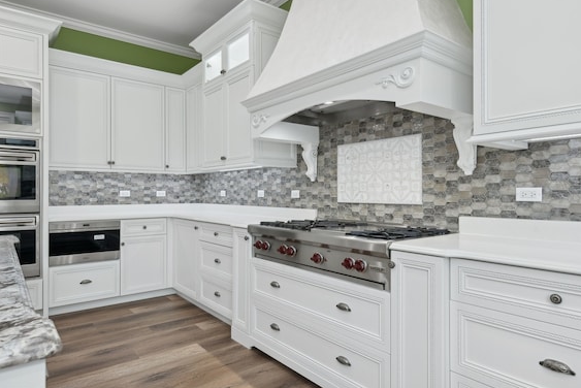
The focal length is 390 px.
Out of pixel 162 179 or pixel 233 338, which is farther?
pixel 162 179

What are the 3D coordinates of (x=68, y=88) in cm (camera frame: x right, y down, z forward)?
(-224, -107, 386)

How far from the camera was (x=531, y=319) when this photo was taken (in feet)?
4.72

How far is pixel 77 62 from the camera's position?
12.8 ft

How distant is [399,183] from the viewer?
2.61 m

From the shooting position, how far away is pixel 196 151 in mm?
4346

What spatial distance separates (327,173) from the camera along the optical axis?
3.16m

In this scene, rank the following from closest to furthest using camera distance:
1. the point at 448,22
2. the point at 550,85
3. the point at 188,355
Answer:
1. the point at 550,85
2. the point at 448,22
3. the point at 188,355

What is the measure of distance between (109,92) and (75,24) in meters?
0.86

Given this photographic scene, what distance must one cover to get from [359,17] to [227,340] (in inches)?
96.0

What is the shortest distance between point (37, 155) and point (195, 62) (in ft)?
7.89

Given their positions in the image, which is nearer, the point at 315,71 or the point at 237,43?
the point at 315,71

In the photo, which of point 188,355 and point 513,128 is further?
point 188,355

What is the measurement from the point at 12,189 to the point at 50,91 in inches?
42.6

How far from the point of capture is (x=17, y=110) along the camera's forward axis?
3296 millimetres

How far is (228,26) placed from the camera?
3465mm

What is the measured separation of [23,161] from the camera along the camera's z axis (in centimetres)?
332

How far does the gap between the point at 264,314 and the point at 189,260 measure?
58.0 inches

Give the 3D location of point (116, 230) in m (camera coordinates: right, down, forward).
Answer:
(-1.76, 0.37, 3.86)

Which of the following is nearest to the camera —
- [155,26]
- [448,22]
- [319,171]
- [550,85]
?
[550,85]

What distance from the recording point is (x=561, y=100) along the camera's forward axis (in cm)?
158

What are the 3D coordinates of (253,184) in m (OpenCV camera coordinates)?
(-0.39, -0.10, 4.00)

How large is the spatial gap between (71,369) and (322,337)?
1657 millimetres
